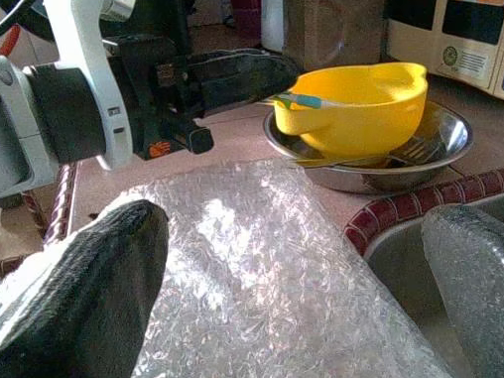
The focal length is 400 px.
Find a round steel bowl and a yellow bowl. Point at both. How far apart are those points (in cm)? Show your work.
Round steel bowl: pixel (442, 123), depth ≈ 32.1 cm
Yellow bowl: pixel (385, 93), depth ≈ 33.6 cm
Difference across the image ≈ 5.1 cm
Depth difference = 33.6 - 32.1 = 1.5 cm
Straight-line distance = sqrt(difference across the image^2 + depth difference^2) = sqrt(5.1^2 + 1.5^2) = 5.3 cm
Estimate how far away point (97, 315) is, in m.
0.062
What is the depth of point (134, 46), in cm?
18.5
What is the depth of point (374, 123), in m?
0.271
